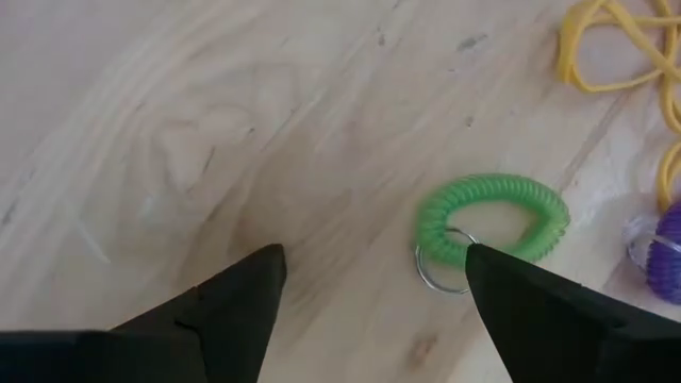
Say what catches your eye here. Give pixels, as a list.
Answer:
- green ring (490,226)

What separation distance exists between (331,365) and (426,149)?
0.073 m

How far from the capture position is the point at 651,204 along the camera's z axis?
13.2 centimetres

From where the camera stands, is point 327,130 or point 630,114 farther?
point 630,114

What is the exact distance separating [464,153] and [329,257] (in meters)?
0.054

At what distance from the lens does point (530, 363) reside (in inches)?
3.02

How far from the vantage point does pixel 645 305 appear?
136 mm

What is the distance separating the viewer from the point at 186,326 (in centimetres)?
5.9

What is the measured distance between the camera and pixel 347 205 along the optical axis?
103mm

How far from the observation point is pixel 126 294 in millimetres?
90

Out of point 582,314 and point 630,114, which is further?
point 630,114

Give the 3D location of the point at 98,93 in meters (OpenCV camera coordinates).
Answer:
(-0.061, -0.025, 0.085)

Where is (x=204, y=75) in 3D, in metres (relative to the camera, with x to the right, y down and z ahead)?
(-0.037, -0.032, 0.091)

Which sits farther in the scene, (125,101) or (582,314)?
(125,101)

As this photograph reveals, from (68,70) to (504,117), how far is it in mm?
124

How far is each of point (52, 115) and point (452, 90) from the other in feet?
0.357

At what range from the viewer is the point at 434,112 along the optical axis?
10.7cm

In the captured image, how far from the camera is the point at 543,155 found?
118mm
